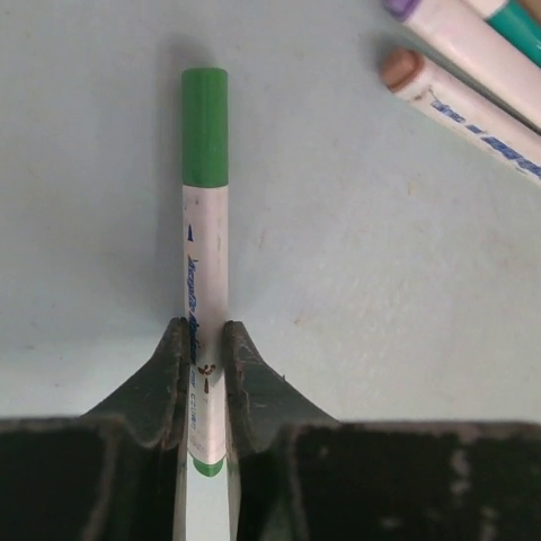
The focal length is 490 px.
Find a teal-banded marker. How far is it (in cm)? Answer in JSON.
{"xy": [204, 92], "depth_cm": 12.2}
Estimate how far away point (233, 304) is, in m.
0.156
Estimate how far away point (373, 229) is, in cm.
15.9
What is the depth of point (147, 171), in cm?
13.7
